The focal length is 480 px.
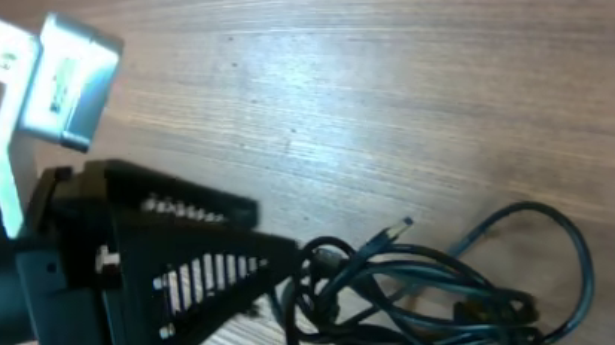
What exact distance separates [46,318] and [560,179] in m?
0.287

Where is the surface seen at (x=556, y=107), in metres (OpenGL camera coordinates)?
(0.157, 0.041, -0.305)

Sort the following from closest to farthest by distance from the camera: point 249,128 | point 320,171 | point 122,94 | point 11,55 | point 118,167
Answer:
1. point 11,55
2. point 118,167
3. point 320,171
4. point 249,128
5. point 122,94

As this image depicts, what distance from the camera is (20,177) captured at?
16.6 centimetres

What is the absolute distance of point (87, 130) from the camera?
0.170 meters

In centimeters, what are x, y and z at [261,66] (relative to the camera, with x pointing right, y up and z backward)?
(-4.1, 9.4, -43.9)

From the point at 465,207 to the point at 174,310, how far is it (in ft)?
0.713

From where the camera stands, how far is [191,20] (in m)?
0.494

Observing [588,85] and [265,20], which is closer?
[588,85]

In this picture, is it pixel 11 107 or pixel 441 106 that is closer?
pixel 11 107

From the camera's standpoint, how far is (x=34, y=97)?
16.1 centimetres

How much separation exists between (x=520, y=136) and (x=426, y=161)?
2.54 inches

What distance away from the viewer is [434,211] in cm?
34.0

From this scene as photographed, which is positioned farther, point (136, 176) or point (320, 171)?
point (320, 171)

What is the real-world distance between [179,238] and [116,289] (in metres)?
0.027

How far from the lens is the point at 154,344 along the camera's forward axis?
169 mm

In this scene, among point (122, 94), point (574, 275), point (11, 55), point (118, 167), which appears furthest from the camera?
point (122, 94)

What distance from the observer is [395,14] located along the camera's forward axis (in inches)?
14.68

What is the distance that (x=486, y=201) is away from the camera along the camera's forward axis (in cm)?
32.2

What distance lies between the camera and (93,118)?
0.170 m

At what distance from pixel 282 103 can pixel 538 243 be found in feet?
0.761

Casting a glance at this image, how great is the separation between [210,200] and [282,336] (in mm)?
206

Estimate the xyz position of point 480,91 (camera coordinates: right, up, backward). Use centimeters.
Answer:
(11.8, 5.5, -33.2)
